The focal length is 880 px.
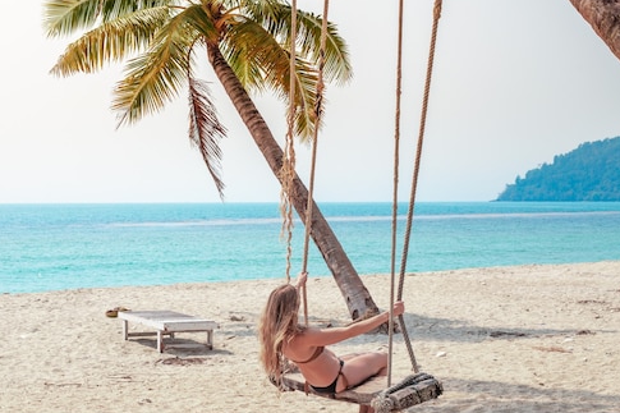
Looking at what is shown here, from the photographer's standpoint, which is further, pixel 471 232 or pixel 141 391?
pixel 471 232

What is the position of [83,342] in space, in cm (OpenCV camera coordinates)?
(-253, 152, 980)

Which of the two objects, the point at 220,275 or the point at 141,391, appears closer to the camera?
the point at 141,391

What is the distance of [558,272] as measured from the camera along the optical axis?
1925 centimetres

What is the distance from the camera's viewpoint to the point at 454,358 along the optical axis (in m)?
8.49

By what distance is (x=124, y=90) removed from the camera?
10.9 m

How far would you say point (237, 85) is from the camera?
10.6 m

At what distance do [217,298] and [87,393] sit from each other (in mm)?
7725

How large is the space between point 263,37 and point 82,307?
5.53 meters

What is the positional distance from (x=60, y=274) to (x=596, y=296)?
75.3ft

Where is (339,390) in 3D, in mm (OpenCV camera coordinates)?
(166, 1042, 4938)

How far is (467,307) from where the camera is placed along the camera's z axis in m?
13.0

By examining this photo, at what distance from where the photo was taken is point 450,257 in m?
39.7

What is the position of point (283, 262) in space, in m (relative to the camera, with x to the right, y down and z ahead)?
(-1.19, 2.50, 38.91)

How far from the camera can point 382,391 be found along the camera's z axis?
4.57 m

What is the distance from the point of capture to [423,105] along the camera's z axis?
4.82 metres

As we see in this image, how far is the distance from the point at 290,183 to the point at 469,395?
226 centimetres

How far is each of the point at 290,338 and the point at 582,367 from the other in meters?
3.96

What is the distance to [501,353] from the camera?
344 inches

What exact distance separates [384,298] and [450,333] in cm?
479

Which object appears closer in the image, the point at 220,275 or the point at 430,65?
the point at 430,65

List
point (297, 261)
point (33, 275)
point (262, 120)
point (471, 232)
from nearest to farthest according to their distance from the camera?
point (262, 120) → point (33, 275) → point (297, 261) → point (471, 232)

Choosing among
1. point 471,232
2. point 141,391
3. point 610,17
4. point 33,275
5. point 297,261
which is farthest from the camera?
point 471,232
